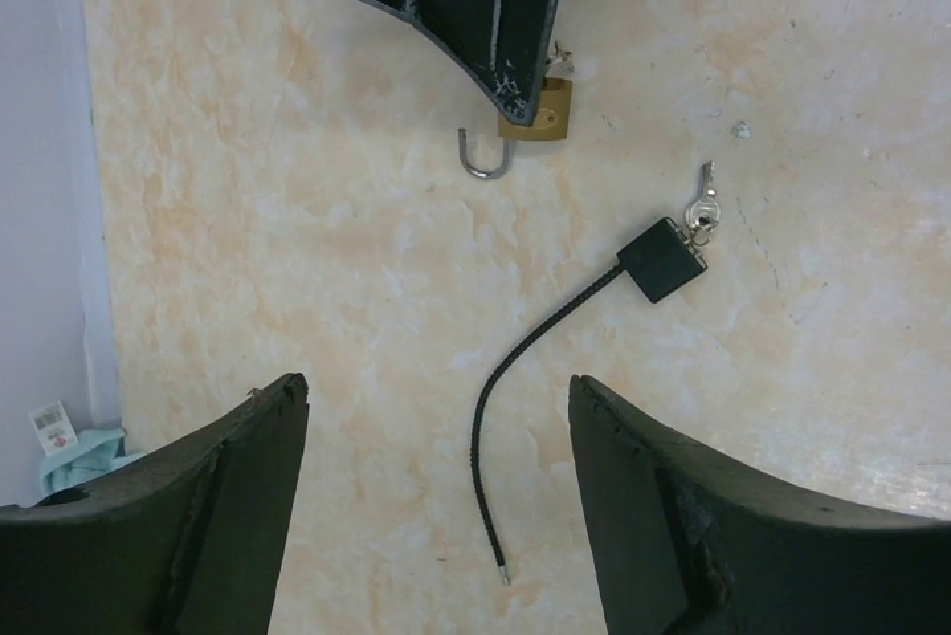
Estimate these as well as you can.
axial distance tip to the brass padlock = 190 millimetres
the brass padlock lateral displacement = 59 millimetres to the right
